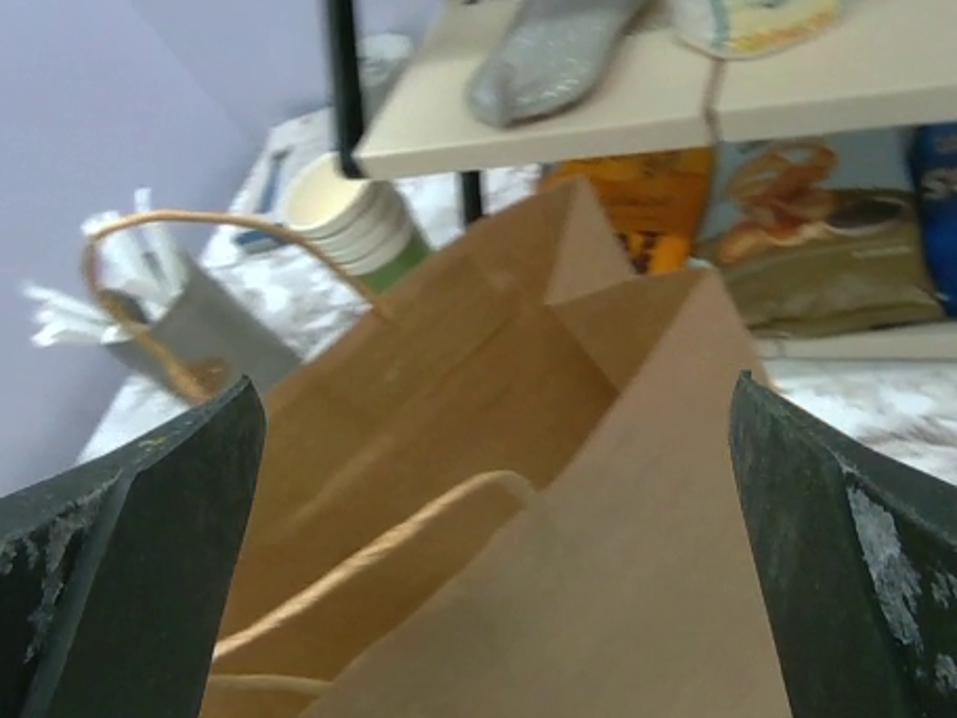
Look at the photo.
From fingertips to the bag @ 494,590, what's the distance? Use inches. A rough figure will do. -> 4 inches
